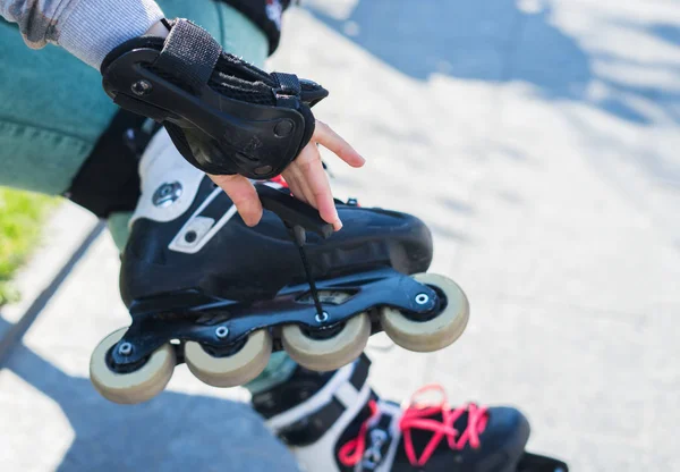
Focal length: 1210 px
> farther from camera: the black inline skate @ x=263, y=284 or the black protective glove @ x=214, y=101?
the black inline skate
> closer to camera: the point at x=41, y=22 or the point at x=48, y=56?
the point at x=41, y=22
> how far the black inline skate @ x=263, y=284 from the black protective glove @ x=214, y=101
about 20.9 cm
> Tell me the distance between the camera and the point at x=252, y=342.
about 101.1 cm
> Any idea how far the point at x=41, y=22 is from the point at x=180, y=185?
about 21.7 cm
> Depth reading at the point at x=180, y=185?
about 106.5 cm
